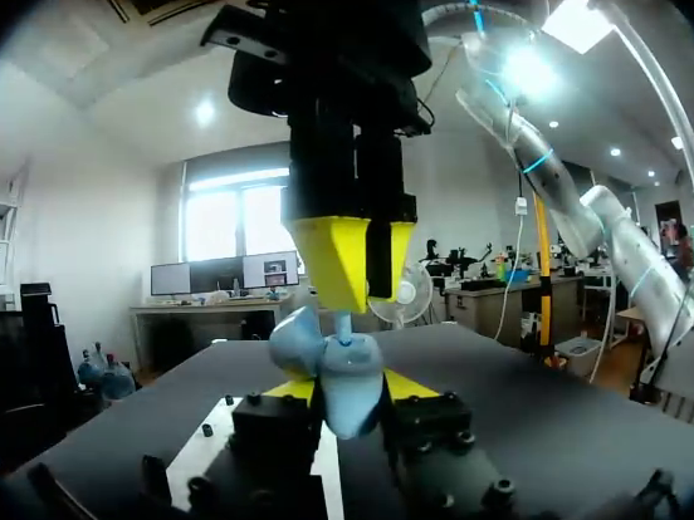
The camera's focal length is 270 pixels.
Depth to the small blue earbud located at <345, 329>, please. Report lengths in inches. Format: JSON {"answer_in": 4.2}
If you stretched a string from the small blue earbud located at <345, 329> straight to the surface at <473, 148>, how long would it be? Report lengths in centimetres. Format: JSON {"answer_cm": 349.8}
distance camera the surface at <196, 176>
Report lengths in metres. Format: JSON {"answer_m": 2.857}
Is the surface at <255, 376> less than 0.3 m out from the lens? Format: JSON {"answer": false}
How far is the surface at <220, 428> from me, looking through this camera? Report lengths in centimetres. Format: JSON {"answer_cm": 22.5}
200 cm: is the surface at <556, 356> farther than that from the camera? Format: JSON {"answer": false}
